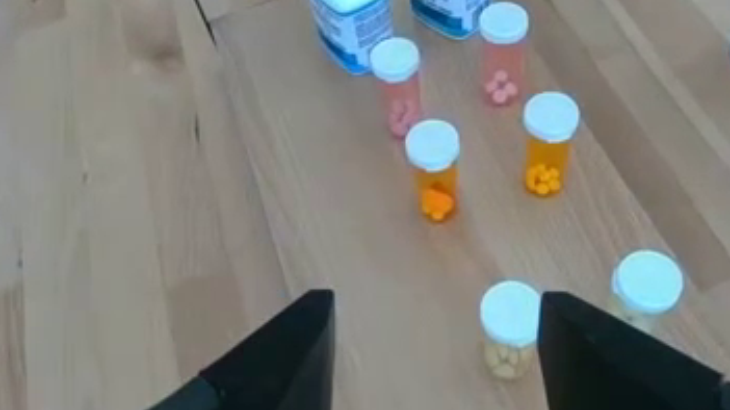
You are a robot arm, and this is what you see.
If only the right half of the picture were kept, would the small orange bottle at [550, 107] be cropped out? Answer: no
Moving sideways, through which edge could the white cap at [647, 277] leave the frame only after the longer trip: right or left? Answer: left
